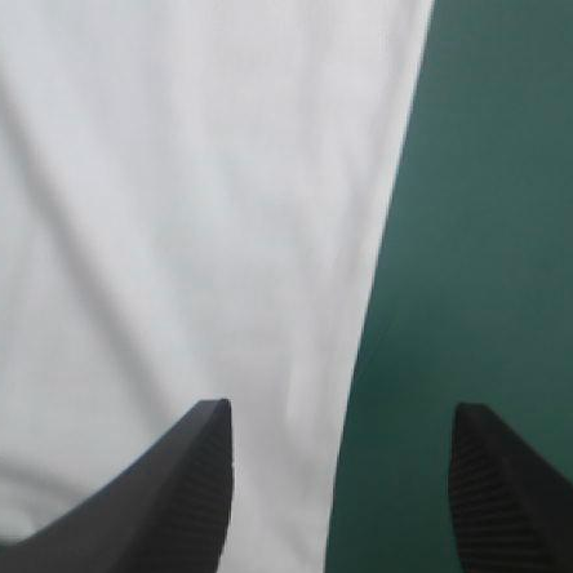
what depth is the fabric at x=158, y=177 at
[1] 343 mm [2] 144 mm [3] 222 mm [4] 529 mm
3

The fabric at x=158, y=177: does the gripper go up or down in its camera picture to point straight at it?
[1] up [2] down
1

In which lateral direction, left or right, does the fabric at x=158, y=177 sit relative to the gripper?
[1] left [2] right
1

